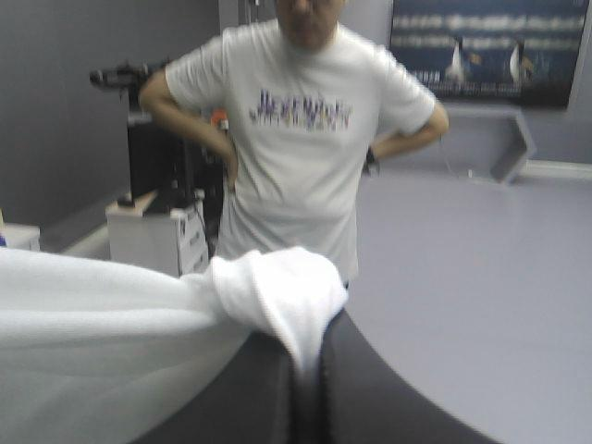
Roughly how far is the spot at pixel (244, 204) from the spot at pixel (499, 241) in the actual scene (centimeters)? Number only. -> 256
Can you tell how far the spot at pixel (318, 199) is from the camera (centimeters)? Number only. -> 116
Between the spot at pixel (357, 58) and the spot at pixel (562, 416), what's closest to the camera? -> spot at pixel (357, 58)
Does the spot at pixel (426, 316) lie beyond 100 cm of the camera? (Y/N) -> Y
What distance is the spot at pixel (244, 204) from the camera at (centimeters)? Number only. -> 119
The spot at pixel (499, 241) is less than 100 cm from camera, true? (Y/N) -> N
So how far is the spot at pixel (547, 317) from the spot at pixel (426, 316) (centimeters)? Number only. -> 63
how about the spot at pixel (547, 317), is it farther than 550 cm from the camera
(Y/N) -> N
